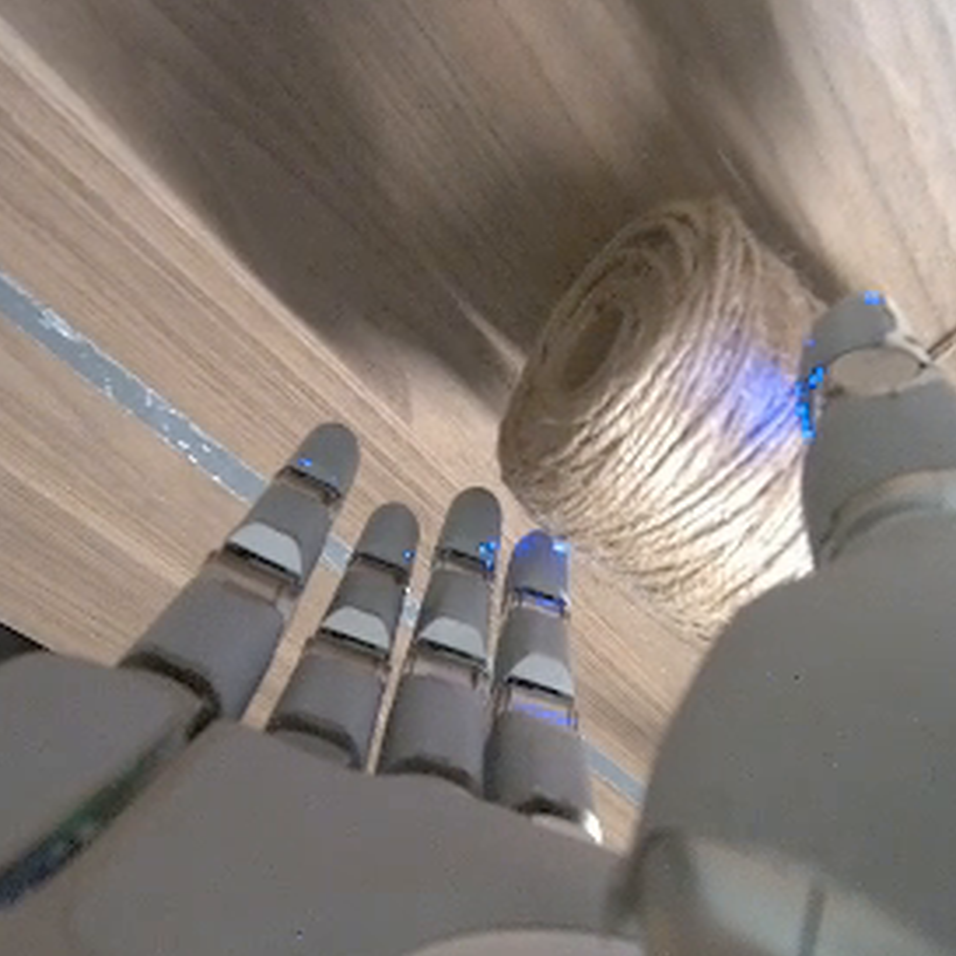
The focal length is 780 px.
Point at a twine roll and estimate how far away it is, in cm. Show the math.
Position in the image: (649, 442)
Endpoints: (575, 539), (815, 299)
Size in the image = sqrt((815 - 575)**2 + (539 - 299)**2) = 339 px
True size ~ 6.1 cm
Depth = focal length * true size / size in the image = 780 * 6.1 / 339 = 14.0 cm
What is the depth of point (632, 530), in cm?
14.8
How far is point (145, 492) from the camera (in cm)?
30.8
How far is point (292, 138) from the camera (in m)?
0.175
